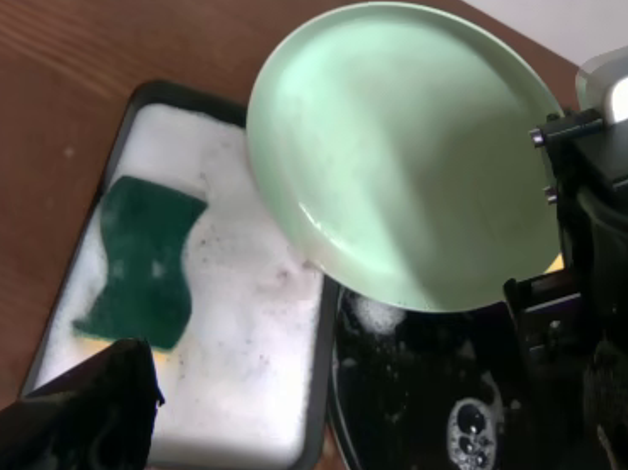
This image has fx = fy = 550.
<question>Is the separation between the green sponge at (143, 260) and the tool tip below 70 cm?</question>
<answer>Yes.</answer>
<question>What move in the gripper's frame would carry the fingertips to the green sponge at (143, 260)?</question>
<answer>Left: 15.7 cm, down: 14.9 cm and forward: 24.2 cm.</answer>
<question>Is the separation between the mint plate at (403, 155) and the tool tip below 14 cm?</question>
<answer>No.</answer>
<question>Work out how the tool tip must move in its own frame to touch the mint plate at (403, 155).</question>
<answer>Right: 1.7 cm, down: 4.9 cm and forward: 19.7 cm.</answer>
